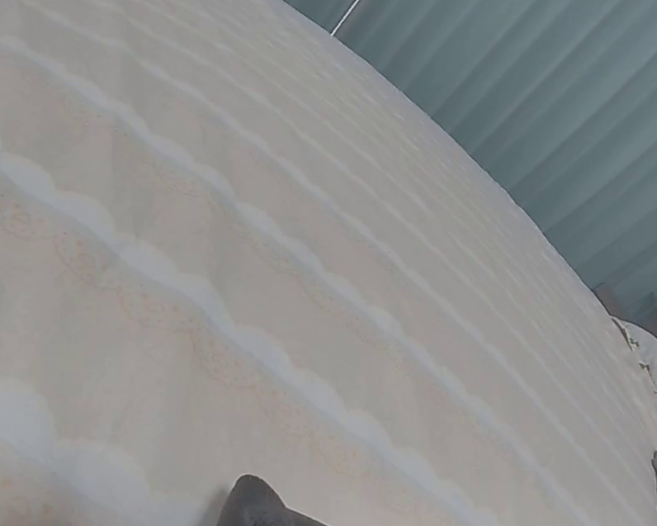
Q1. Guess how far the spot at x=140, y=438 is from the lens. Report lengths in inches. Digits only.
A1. 3.9

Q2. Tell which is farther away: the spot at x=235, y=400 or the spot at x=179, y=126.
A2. spot at x=179, y=126

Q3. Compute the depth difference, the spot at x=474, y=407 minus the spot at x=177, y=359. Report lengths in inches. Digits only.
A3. 4.6

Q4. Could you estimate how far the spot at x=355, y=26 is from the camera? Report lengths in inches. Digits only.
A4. 53.5

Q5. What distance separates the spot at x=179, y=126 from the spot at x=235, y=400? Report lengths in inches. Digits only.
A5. 6.5

